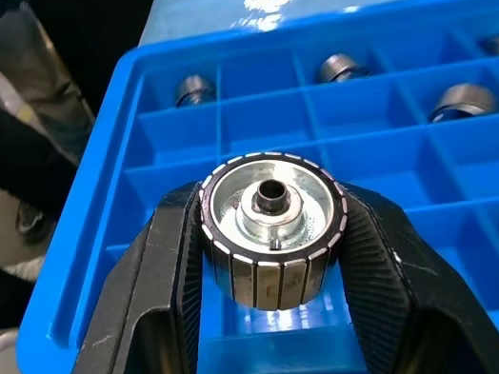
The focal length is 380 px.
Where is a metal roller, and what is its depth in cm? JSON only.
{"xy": [273, 209], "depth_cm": 8.1}
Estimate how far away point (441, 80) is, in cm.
21.8
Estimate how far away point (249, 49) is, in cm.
25.3
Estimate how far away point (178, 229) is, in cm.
7.4
